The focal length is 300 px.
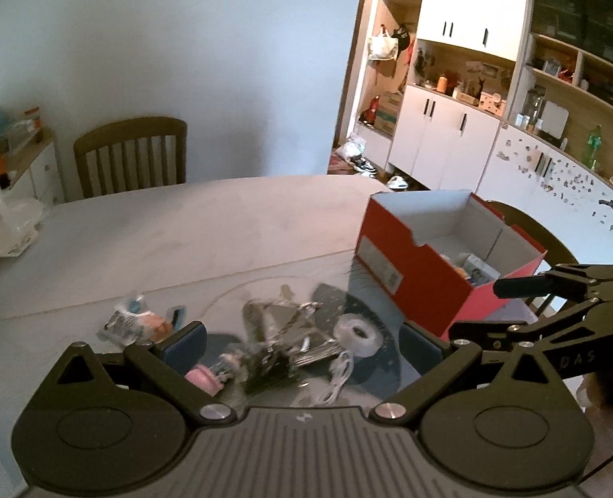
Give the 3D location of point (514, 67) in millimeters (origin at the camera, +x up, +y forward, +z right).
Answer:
(1316, 1465, 1512)

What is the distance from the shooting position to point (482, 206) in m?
0.515

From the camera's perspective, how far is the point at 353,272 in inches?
17.75

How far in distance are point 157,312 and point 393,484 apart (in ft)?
1.175

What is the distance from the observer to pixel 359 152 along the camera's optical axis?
9.516ft

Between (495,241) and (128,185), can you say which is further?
(128,185)

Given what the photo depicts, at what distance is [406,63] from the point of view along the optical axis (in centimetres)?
237.9

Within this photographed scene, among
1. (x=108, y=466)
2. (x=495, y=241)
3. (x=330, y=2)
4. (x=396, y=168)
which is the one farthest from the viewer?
(x=396, y=168)

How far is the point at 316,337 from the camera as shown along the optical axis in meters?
0.316

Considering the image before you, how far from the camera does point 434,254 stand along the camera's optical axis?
0.331 m

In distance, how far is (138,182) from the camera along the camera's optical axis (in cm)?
102.7

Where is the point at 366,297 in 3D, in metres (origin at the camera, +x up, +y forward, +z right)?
(-0.068, 0.412, 0.084)

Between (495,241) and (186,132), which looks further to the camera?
(186,132)

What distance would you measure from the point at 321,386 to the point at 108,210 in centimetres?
49.4

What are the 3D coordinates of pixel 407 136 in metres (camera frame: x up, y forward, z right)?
(0.987, 2.384, 0.886)

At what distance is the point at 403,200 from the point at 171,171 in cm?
95.7

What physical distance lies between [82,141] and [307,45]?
0.967m

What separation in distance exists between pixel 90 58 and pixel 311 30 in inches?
35.42

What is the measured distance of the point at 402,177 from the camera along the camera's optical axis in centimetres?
261.9

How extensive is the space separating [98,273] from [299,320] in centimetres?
30.3

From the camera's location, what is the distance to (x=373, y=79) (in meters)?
2.738

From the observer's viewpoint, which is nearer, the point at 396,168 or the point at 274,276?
the point at 274,276

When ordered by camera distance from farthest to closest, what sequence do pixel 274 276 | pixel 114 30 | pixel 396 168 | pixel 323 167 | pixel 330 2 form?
1. pixel 396 168
2. pixel 323 167
3. pixel 330 2
4. pixel 114 30
5. pixel 274 276
